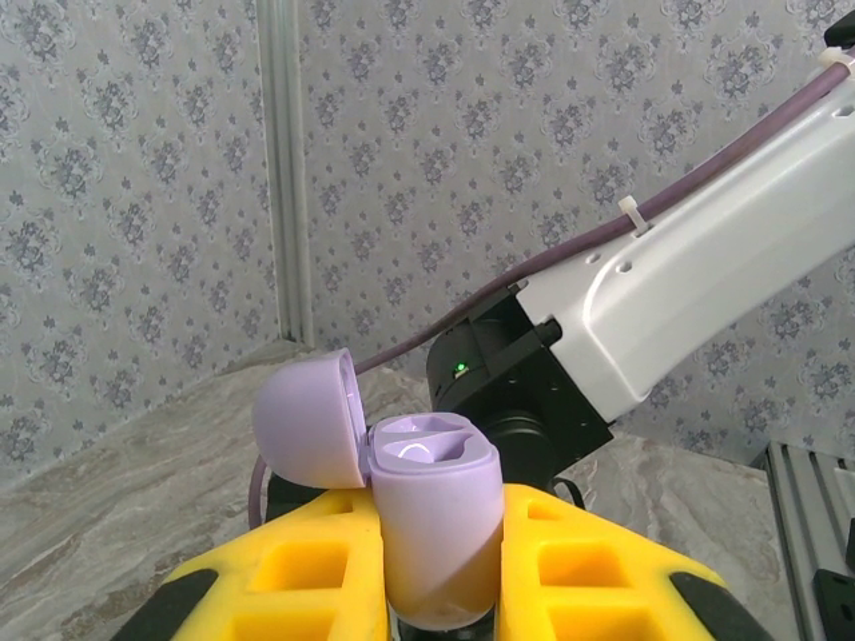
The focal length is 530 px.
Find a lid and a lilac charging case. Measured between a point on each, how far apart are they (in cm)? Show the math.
Lid: at (307, 413), depth ≈ 7.6 cm
Lilac charging case: at (432, 473), depth ≈ 7.4 cm
Gap in the image plane ≈ 2.0 cm
Depth gap = 7.6 − 7.4 = 0.2 cm
Straight-line distance = √(gap in the image plane² + depth gap²) = √(2.0² + 0.2²) = 2.0 cm
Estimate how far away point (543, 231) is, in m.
0.69
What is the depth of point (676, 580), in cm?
6.1
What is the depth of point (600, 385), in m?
0.21
